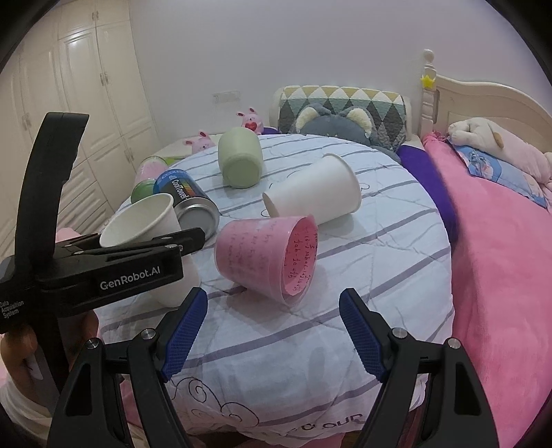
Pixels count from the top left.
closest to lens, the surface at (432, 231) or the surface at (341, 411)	the surface at (341, 411)
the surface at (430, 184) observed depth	513 mm
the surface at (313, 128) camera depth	851 mm
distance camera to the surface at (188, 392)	122 mm
